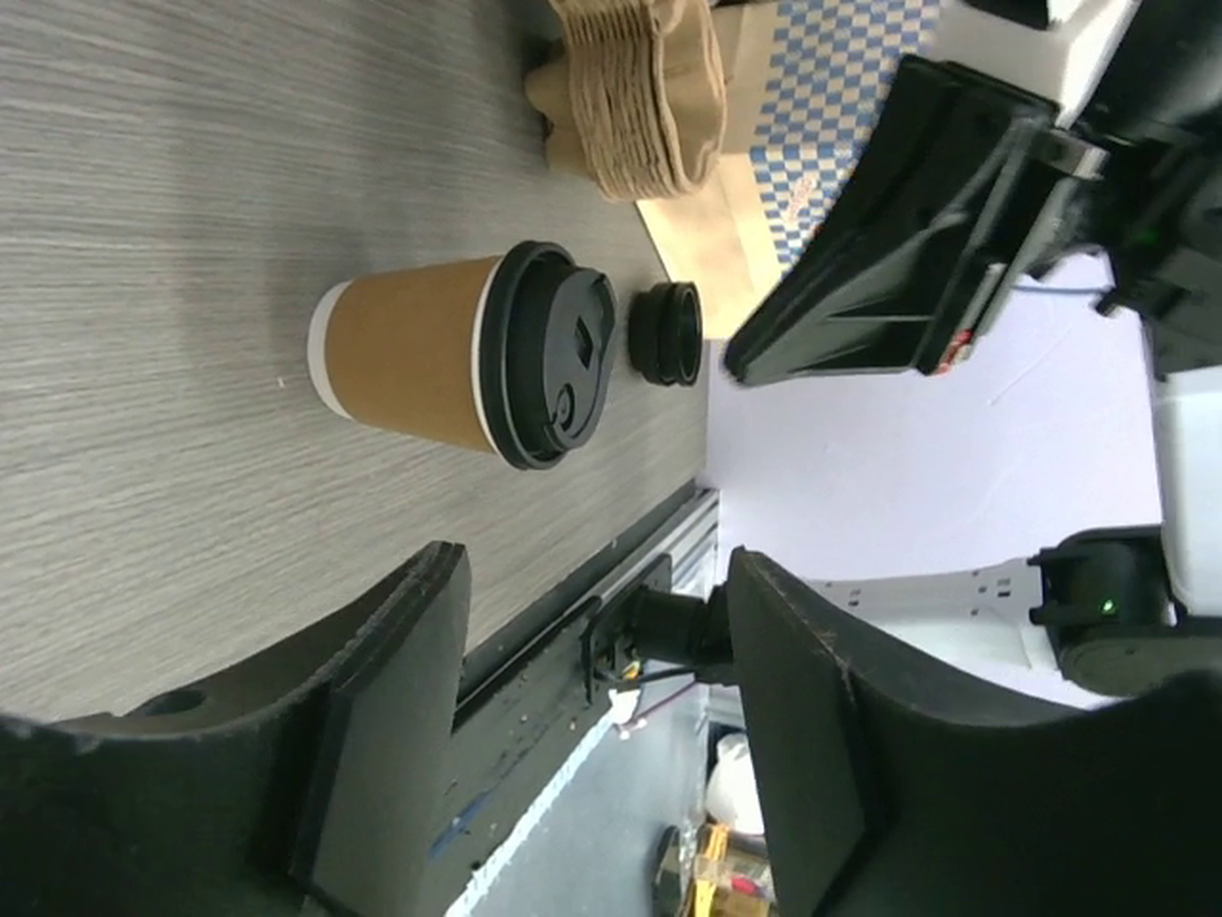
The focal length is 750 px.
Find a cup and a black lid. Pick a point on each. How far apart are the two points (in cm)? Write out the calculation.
Cup: at (482, 354), depth ≈ 25.8 cm
Black lid: at (548, 314), depth ≈ 26.7 cm
Offset across the image ≈ 2.7 cm
Depth offset = 26.7 - 25.8 = 0.9 cm
Total distance = sqrt(offset across the image^2 + depth offset^2) = sqrt(2.7^2 + 0.9^2) = 2.8 cm
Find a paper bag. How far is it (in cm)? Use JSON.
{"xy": [808, 65], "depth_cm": 53.9}
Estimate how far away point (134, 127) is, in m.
0.231
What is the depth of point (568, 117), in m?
0.432
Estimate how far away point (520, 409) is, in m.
0.269
